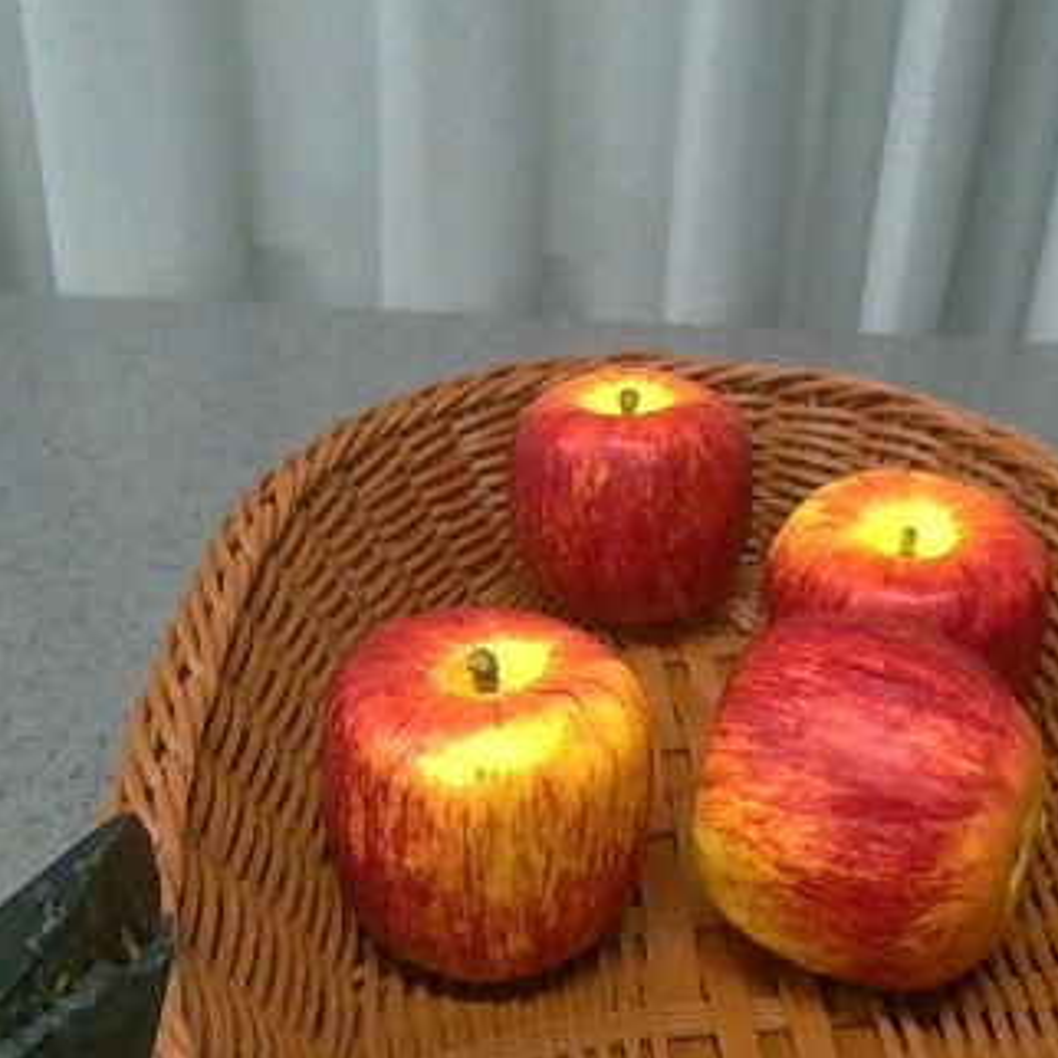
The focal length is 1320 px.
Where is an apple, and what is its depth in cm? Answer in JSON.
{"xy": [484, 737], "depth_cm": 23.8}
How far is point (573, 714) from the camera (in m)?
0.245
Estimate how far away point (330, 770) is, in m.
0.253
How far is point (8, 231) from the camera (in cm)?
69.5
